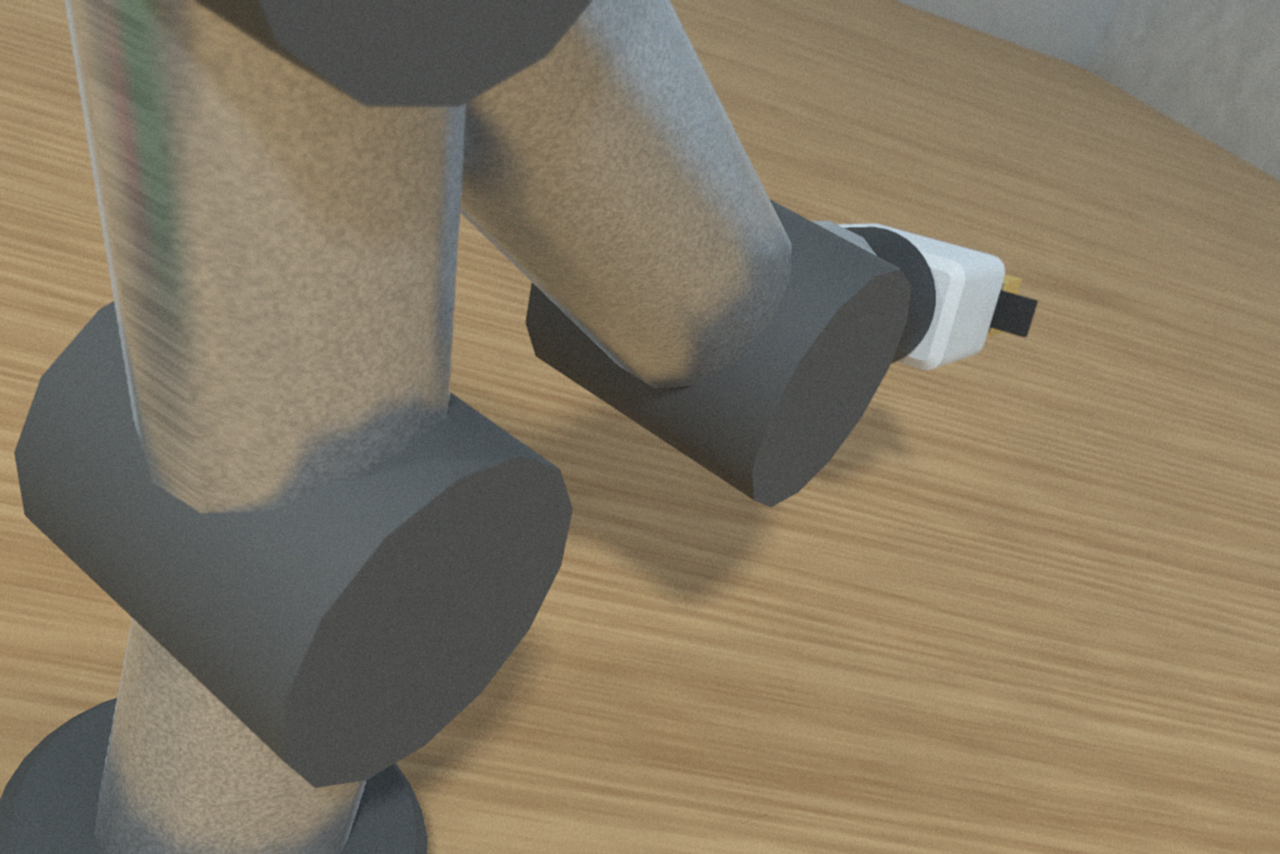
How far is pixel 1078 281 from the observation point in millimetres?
1263

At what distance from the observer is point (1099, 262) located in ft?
4.520

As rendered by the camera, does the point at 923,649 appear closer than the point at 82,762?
No

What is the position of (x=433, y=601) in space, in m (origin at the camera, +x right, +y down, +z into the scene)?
(-0.040, 0.034, 0.240)

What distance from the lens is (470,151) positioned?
0.217 meters

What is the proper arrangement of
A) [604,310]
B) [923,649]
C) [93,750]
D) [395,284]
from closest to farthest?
1. [395,284]
2. [604,310]
3. [93,750]
4. [923,649]

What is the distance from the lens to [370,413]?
215 mm

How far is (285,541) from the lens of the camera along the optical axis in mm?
218

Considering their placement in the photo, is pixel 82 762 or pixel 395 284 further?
pixel 82 762

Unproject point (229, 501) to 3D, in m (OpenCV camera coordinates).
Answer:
(-0.074, 0.013, 0.221)

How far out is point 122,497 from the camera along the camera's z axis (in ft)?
0.770

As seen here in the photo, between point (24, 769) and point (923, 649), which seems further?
point (923, 649)

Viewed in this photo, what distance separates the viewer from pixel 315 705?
22.5 centimetres

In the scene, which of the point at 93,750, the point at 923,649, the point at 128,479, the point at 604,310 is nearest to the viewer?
the point at 128,479

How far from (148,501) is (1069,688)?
44.9 centimetres

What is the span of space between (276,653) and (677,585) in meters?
0.321

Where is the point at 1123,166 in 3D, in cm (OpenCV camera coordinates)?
(83.3, -44.9, 212.4)

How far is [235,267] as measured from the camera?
0.615 ft

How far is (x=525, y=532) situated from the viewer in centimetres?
25.5

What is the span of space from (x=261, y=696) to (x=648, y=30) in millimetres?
138

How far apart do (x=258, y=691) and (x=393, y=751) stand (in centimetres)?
4.7

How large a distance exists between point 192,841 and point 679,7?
6.256 feet
